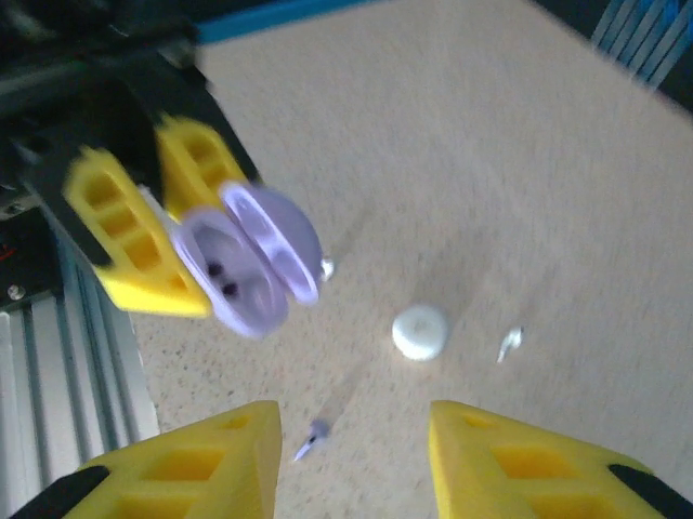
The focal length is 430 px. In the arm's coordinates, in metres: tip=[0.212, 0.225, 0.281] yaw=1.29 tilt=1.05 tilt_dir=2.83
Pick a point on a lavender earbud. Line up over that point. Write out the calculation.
Lavender earbud: at (312, 438)
Spot straight below the gripper: (333, 510)
Offset right in the picture ≈ -0.018 m
Offset up in the picture ≈ 0.050 m
Picture right, in the arm's axes = (cos(yaw), sin(yaw)) = (cos(1.29), sin(1.29)) = (0.277, 0.961)
Picture up, in the arm's axes = (-sin(yaw), cos(yaw)) = (-0.961, 0.277)
Move = offset right × picture right + offset up × picture up = -0.018 × (0.277, 0.961) + 0.050 × (-0.961, 0.277) = (-0.053, -0.003) m
Target = tip + move = (0.212, 0.225) + (-0.053, -0.003) = (0.159, 0.222) m
Distance to move = √((-0.053)² + (-0.003)²) = 0.053 m
Lined up before the move (within 0.02 m)? 0.053 ≥ 0.02, so no
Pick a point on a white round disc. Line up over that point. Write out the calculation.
White round disc: at (419, 332)
Spot straight below the gripper: (333, 510)
Offset right in the picture ≈ 0.071 m
Offset up in the picture ≈ 0.133 m
Picture right, in the arm's axes = (cos(yaw), sin(yaw)) = (cos(1.29), sin(1.29)) = (0.277, 0.961)
Picture up, in the arm's axes = (-sin(yaw), cos(yaw)) = (-0.961, 0.277)
Move = offset right × picture right + offset up × picture up = 0.071 × (0.277, 0.961) + 0.133 × (-0.961, 0.277) = (-0.108, 0.105) m
Target = tip + move = (0.212, 0.225) + (-0.108, 0.105) = (0.104, 0.330) m
Distance to move = √((-0.108)² + 0.105²) = 0.151 m
Lined up before the move (within 0.02 m)? 0.151 ≥ 0.02, so no
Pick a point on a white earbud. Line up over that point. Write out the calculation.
White earbud: at (509, 342)
Spot straight below the gripper: (333, 510)
Offset right in the picture ≈ 0.155 m
Offset up in the picture ≈ 0.130 m
Picture right, in the arm's axes = (cos(yaw), sin(yaw)) = (cos(1.29), sin(1.29)) = (0.277, 0.961)
Picture up, in the arm's axes = (-sin(yaw), cos(yaw)) = (-0.961, 0.277)
Move = offset right × picture right + offset up × picture up = 0.155 × (0.277, 0.961) + 0.130 × (-0.961, 0.277) = (-0.082, 0.185) m
Target = tip + move = (0.212, 0.225) + (-0.082, 0.185) = (0.130, 0.410) m
Distance to move = √((-0.082)² + 0.185²) = 0.202 m
Lined up before the move (within 0.02 m)? 0.202 ≥ 0.02, so no
